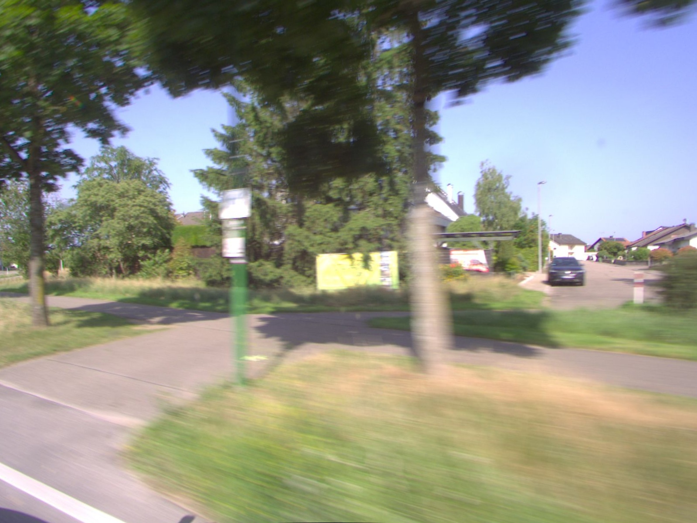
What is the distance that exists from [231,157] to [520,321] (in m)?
6.79

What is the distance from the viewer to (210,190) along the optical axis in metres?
21.6

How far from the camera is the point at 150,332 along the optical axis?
27.1ft

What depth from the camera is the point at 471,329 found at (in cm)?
823

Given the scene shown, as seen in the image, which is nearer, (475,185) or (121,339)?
(121,339)

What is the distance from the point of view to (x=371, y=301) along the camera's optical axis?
1442 centimetres

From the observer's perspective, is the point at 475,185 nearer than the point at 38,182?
No

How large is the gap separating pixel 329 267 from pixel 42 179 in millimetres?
11472

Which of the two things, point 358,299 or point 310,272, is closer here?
point 358,299

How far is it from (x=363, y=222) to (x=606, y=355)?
42.0 ft

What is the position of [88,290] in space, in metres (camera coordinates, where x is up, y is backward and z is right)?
(-1.22, -18.43, -11.55)

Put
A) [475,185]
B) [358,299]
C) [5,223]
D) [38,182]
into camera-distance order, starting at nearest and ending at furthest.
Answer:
[38,182] → [358,299] → [5,223] → [475,185]

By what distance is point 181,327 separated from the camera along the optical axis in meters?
8.61

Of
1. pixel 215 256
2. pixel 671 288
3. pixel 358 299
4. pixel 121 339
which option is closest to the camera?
pixel 121 339

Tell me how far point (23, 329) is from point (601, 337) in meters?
10.4

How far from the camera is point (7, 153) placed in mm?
10059

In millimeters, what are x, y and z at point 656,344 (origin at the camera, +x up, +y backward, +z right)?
(-1280, -7110, 4952)

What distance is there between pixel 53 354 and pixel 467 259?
61.2ft

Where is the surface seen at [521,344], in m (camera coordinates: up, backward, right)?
(-1.32, -7.20, 2.85)

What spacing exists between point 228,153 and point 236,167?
171 millimetres

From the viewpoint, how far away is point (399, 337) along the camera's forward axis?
7.69 metres

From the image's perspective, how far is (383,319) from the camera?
32.4 feet

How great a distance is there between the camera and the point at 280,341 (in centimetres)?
721
